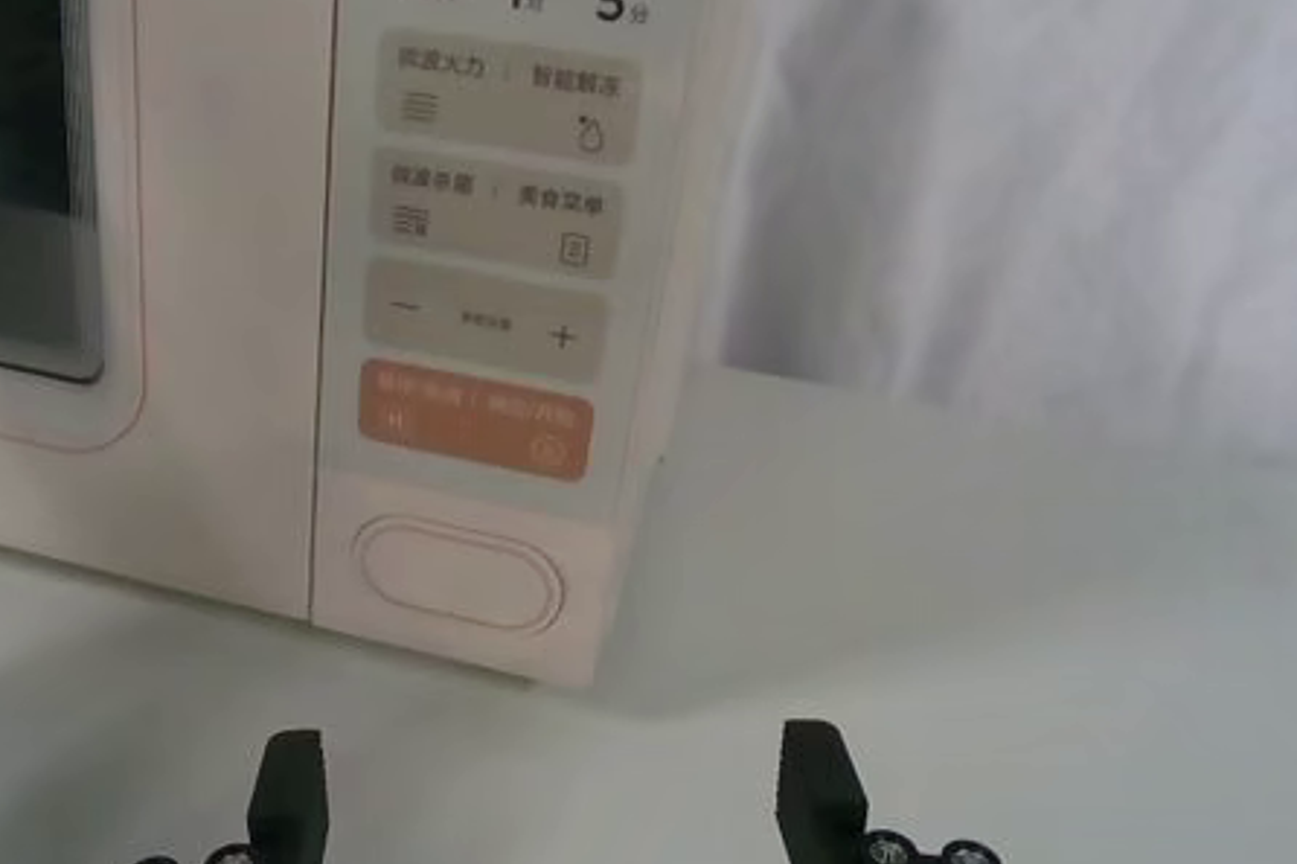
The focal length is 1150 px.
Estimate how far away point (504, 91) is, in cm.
25.1
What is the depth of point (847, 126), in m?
0.586
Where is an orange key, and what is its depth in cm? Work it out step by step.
Location: (475, 420)
Edges: (362, 395), (590, 443)
Size in pixels = sqrt((590 - 362)^2 + (443 - 395)^2) = 233 px
Real size ≈ 5.8 cm
Depth = focal length * real size / size in pixels = 1150 * 5.8 / 233 = 28.6 cm
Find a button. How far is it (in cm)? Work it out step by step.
Location: (458, 574)
Edges: (356, 550), (563, 597)
Size in pixels = sqrt((563 - 356)^2 + (597 - 550)^2) = 212 px
Real size ≈ 5.7 cm
Depth = focal length * real size / size in pixels = 1150 * 5.7 / 212 = 30.9 cm
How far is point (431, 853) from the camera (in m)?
0.275
